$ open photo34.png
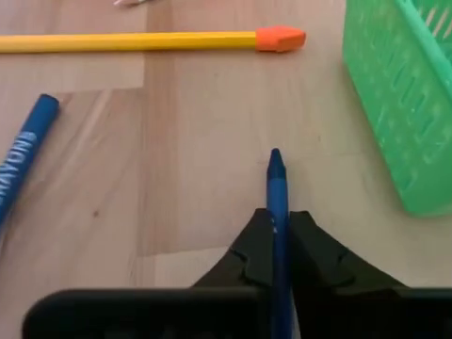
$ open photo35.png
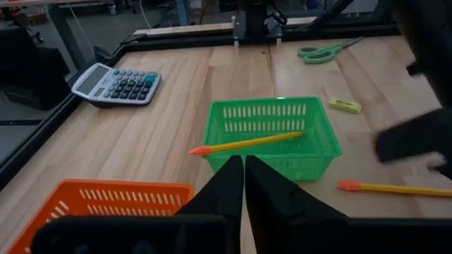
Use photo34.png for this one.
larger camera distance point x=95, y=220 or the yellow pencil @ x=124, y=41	the yellow pencil @ x=124, y=41
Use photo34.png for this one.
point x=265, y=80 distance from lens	12.7 cm
